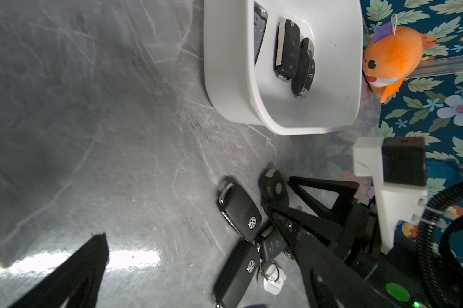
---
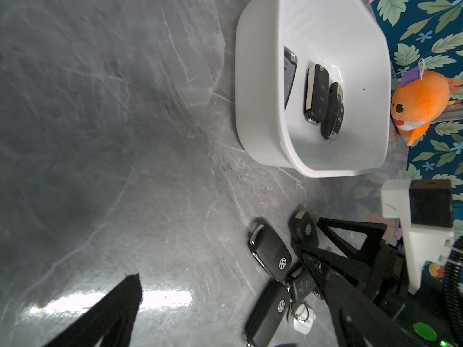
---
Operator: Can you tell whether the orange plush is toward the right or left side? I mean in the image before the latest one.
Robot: right
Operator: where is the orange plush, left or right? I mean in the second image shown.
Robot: right
